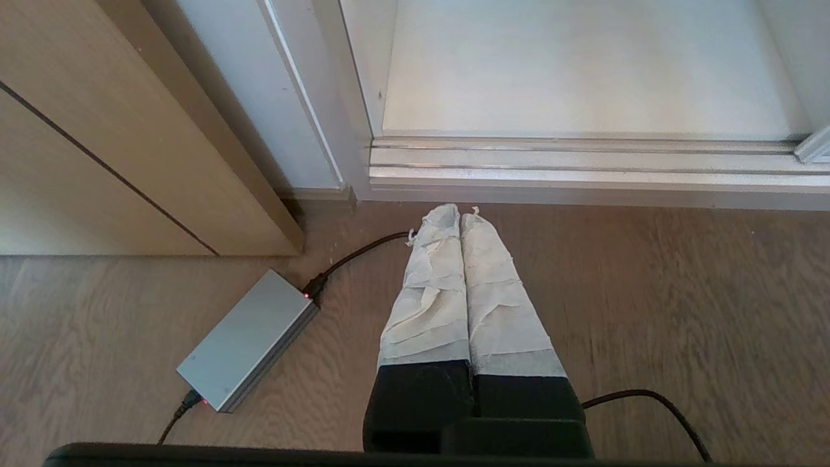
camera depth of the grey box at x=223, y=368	652 mm
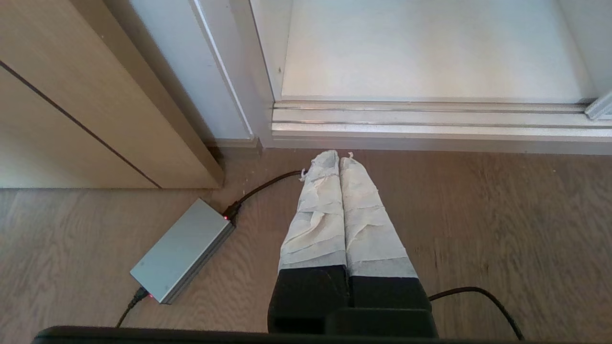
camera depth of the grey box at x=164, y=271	652 mm
